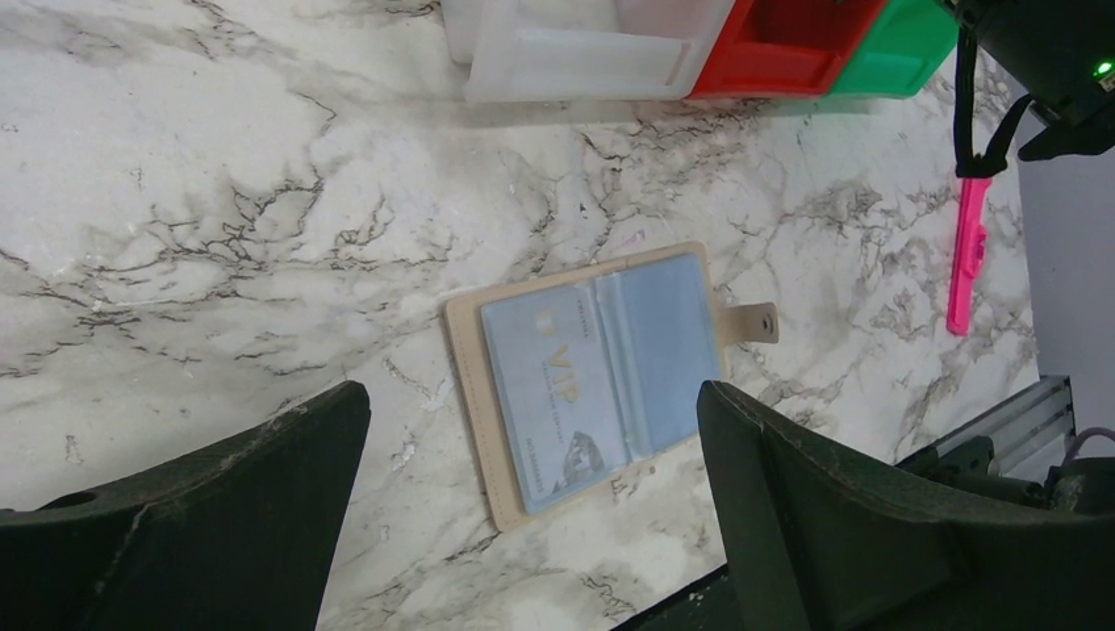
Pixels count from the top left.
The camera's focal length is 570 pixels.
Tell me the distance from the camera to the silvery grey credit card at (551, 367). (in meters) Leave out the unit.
0.258
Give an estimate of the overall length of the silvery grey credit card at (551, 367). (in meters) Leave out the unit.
0.093
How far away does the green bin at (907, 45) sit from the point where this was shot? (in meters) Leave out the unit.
0.365
